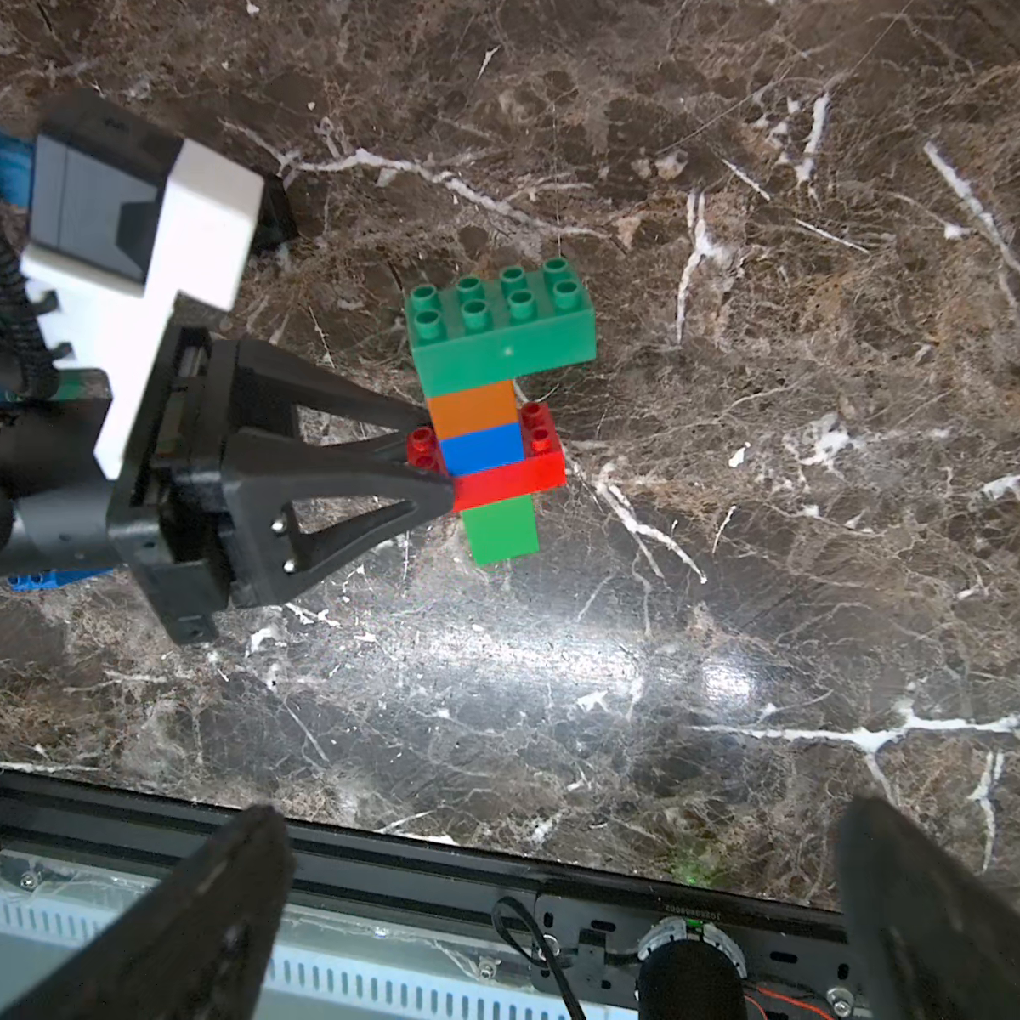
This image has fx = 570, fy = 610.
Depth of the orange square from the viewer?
0.213 metres

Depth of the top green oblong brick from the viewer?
0.197 metres

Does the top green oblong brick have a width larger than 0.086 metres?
no

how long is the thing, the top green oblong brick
0.063 metres

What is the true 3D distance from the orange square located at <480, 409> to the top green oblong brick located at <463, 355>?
0.022 metres

